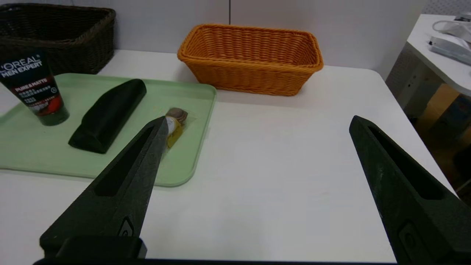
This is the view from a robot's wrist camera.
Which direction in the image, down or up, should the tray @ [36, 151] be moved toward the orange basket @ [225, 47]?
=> up
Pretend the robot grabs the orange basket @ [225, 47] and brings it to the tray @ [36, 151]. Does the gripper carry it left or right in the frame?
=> left
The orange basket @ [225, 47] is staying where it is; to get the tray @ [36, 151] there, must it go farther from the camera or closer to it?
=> farther
